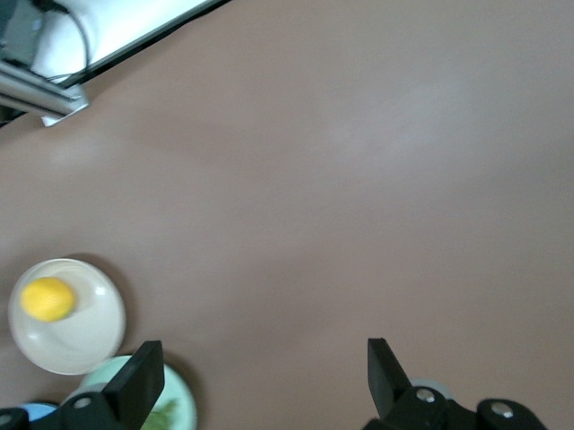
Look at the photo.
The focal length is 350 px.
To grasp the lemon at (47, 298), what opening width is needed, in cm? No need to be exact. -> About 8 cm across.
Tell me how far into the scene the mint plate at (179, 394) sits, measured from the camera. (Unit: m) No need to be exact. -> About 0.58 m.
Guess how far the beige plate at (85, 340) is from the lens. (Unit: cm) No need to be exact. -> Maybe 59 cm.
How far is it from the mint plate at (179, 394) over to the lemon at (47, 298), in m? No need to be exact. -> About 0.27 m, straight-line.
